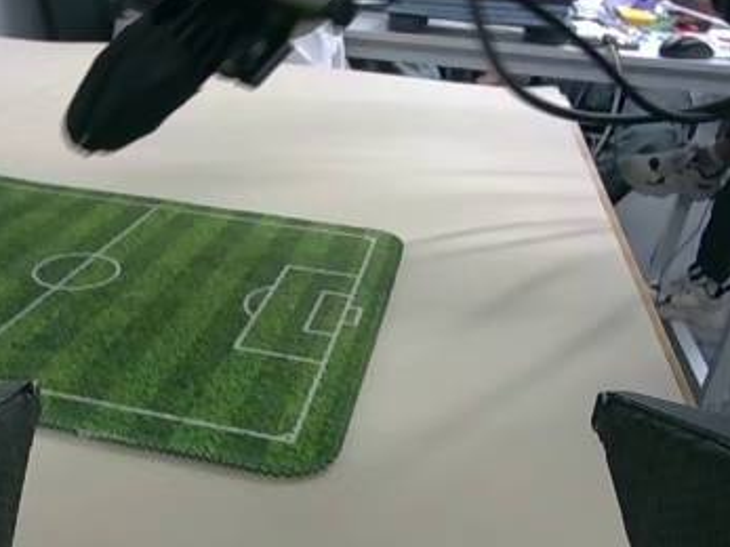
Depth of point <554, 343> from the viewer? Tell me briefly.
28.3 centimeters or so.
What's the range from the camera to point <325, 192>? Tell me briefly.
Somewhere near 42.3 centimeters.
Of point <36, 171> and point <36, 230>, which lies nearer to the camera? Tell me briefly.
Point <36, 230> is closer to the camera.
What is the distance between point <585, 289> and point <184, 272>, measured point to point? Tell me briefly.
Roughly 15.5 centimeters in a straight line.
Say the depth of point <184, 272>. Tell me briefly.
It's about 30.3 centimeters away.
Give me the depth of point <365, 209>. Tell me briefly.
Somewhere near 40.4 centimeters.
